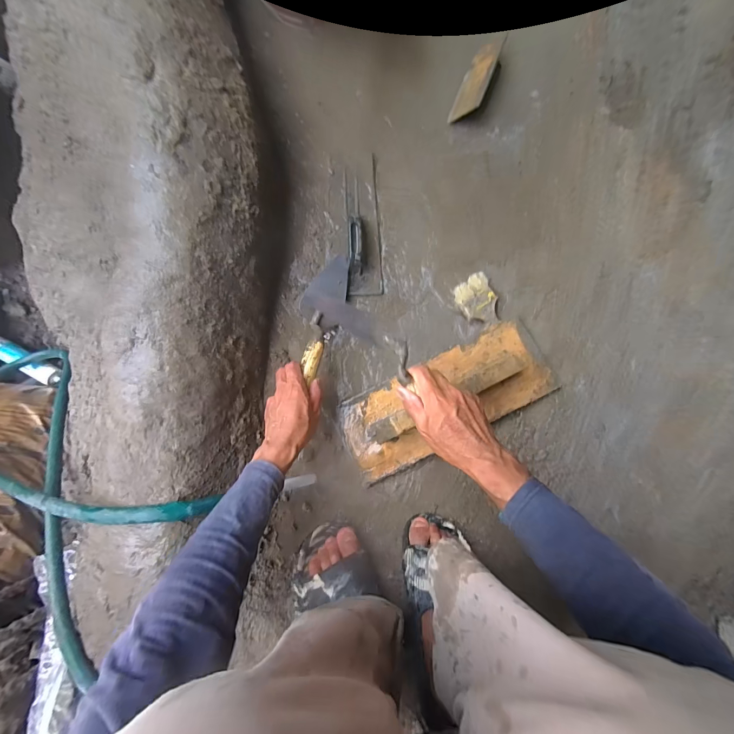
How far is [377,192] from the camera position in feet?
2.251

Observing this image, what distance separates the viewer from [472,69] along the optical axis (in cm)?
70.0

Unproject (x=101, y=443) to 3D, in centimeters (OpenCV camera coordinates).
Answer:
(-39.1, 11.2, 50.8)

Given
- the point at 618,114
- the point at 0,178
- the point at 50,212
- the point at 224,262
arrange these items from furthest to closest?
the point at 0,178 > the point at 618,114 > the point at 50,212 > the point at 224,262

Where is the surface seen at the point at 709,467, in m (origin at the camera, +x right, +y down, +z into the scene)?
(0.540, 0.158, 0.543)

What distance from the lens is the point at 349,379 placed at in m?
0.670

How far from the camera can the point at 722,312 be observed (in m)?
0.588

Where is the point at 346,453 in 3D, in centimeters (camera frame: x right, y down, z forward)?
(-3.9, 16.1, 63.7)

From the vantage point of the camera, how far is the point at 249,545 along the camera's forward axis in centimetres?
40.5

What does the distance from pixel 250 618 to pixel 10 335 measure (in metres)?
0.991

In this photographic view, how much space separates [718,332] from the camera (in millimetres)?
580

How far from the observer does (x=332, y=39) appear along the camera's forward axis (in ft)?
2.280

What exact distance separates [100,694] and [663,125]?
1.083 metres

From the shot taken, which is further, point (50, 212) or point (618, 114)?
point (618, 114)

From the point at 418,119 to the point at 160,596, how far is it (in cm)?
86.8

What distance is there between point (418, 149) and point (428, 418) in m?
0.574

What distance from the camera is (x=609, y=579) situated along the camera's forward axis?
0.332m

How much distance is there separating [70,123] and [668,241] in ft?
3.290

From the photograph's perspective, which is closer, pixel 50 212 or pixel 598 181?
pixel 50 212

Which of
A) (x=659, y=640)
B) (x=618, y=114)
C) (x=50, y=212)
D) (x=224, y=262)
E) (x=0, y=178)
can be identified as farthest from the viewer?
(x=0, y=178)

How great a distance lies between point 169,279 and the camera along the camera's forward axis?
47.3 cm

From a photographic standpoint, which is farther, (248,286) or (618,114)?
(618,114)

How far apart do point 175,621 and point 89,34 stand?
706mm
